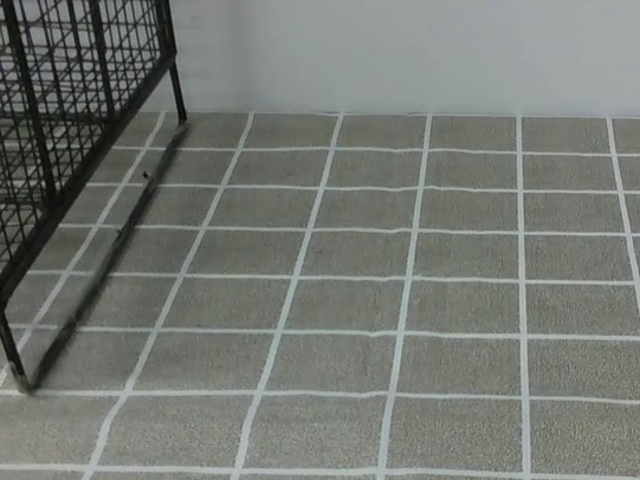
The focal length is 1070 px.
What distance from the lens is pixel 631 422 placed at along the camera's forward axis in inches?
14.28

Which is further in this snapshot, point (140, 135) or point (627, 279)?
point (140, 135)

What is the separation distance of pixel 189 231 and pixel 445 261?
120 mm

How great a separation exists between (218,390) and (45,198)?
10.8cm

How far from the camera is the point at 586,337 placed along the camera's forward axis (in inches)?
16.04

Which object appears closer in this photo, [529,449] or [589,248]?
[529,449]

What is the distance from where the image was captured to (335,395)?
0.390 metres

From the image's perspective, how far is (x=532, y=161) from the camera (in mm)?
536

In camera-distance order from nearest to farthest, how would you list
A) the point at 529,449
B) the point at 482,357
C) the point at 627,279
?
1. the point at 529,449
2. the point at 482,357
3. the point at 627,279

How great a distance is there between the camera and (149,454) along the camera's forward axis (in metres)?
0.372

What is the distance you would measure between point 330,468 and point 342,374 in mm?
52

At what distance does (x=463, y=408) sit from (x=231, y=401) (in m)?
0.084

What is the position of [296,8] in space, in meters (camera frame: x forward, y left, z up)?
(0.574, 0.011, 0.120)

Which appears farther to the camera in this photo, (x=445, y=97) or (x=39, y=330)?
(x=445, y=97)

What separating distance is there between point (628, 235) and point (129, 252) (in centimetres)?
22.2

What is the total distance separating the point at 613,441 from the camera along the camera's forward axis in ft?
1.165

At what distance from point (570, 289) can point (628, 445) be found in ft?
0.318

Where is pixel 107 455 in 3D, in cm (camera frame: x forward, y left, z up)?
(37.3, 7.2, -7.4)

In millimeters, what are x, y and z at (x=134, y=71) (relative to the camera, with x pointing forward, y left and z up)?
(554, 90, 82)

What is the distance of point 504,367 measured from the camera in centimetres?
39.6

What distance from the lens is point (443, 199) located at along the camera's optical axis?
51.1 cm

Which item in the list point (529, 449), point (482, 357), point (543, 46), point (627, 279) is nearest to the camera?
point (529, 449)

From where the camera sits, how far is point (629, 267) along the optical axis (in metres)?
0.447
